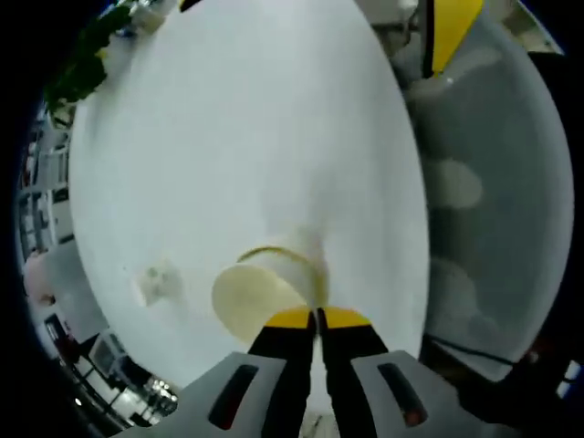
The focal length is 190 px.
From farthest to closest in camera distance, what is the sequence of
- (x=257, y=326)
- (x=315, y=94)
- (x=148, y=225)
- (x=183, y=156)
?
(x=148, y=225), (x=183, y=156), (x=315, y=94), (x=257, y=326)

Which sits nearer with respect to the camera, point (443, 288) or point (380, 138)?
point (380, 138)

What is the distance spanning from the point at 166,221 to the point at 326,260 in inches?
9.73

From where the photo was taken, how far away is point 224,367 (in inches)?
1.99

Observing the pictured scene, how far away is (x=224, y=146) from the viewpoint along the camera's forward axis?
20.8 centimetres

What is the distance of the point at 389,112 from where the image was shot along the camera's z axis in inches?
7.17

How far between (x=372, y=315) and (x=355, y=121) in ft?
0.807

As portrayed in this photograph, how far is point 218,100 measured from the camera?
19.4 centimetres

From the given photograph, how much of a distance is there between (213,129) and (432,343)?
18.38 inches

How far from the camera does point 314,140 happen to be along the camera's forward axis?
198 mm

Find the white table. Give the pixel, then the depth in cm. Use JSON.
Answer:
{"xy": [246, 137], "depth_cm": 20.3}

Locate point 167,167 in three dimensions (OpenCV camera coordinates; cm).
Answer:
(-21.5, -8.5, 22.0)

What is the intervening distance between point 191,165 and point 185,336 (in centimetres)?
34.5

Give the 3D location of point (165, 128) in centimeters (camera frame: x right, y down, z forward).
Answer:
(-22.5, -14.8, 20.7)

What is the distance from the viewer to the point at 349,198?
0.209 metres

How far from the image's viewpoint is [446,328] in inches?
8.65

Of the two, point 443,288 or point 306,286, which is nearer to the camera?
point 306,286

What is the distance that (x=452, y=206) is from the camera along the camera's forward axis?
8.10 inches
